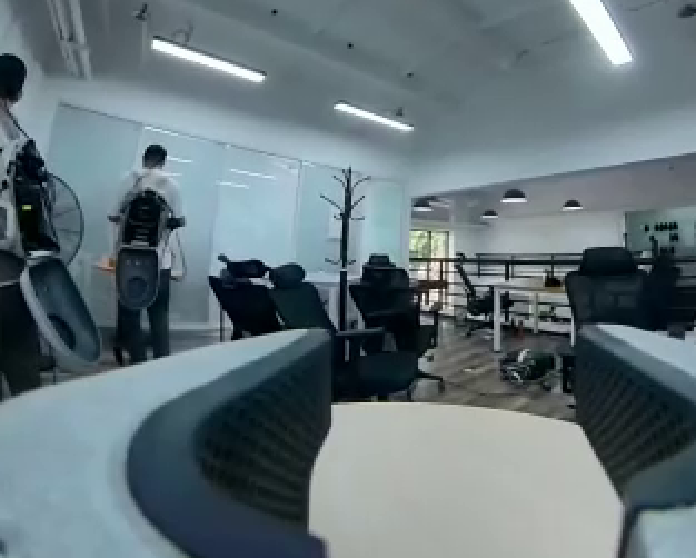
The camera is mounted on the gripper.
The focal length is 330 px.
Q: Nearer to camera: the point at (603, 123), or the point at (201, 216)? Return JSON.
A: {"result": "point at (603, 123)"}
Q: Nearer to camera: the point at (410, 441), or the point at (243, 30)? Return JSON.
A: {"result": "point at (410, 441)"}
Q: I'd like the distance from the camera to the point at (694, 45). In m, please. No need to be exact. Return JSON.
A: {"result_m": 1.8}
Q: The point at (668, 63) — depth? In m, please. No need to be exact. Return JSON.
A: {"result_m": 2.1}
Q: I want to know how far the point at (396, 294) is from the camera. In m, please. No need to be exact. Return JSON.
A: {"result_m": 2.3}
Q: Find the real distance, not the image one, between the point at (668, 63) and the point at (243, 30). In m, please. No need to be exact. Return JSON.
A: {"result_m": 5.1}
